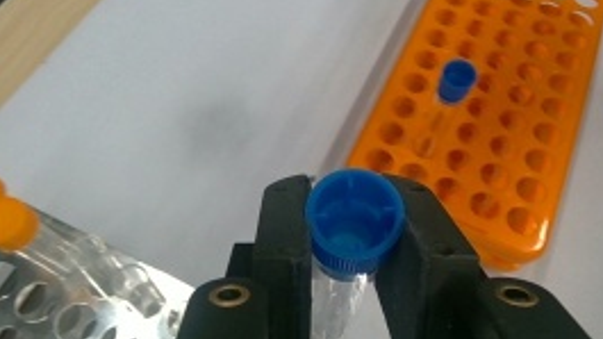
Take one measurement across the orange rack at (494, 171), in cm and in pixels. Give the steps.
Real size: about 12.6 cm
Edge pixels: (400, 55), (575, 143)
Apparent size = sqrt((575 - 400)^2 + (143 - 55)^2) = 196 px
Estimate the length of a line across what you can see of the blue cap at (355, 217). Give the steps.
Real size: about 2.0 cm
Edge pixels: (345, 169), (367, 271)
Apparent size = sqrt((367 - 345)^2 + (271 - 169)^2) = 104 px
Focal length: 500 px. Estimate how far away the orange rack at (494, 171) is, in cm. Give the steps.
Depth = focal length * real size / apparent size = 500 * 12.6 / 196 = 32.1 cm
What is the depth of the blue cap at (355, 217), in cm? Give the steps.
Depth = focal length * real size / apparent size = 500 * 2.0 / 104 = 9.6 cm
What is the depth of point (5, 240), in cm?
19.4
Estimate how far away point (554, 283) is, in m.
0.320
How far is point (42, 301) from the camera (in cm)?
23.6
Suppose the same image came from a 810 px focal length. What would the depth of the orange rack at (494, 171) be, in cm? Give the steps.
Depth = focal length * real size / apparent size = 810 * 12.6 / 196 = 52.1 cm
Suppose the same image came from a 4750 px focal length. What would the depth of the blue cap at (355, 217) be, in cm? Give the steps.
Depth = focal length * real size / apparent size = 4750 * 2.0 / 104 = 91.3 cm
